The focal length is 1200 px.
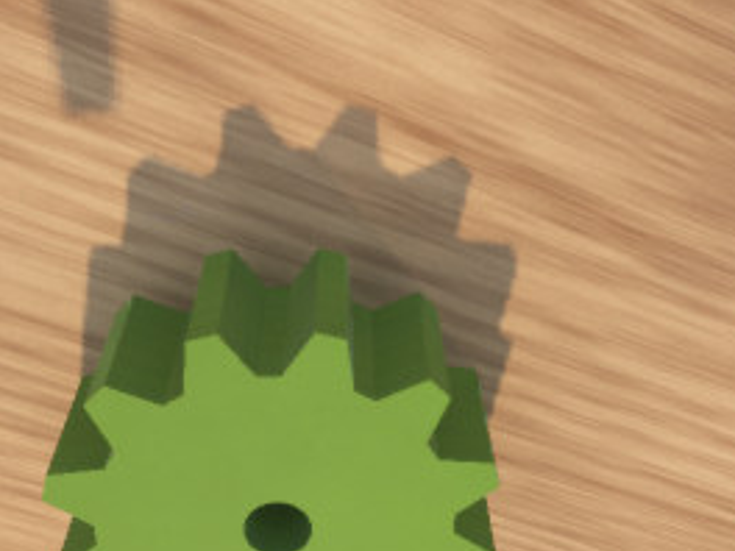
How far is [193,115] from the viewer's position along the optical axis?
0.147 metres

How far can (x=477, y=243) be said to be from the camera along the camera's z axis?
0.154 m

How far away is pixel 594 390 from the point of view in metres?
0.164

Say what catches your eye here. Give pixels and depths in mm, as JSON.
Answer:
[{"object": "gear", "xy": [268, 443], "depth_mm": 140}]

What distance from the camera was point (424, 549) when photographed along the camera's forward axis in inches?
5.78

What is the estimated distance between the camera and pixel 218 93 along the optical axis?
0.146m
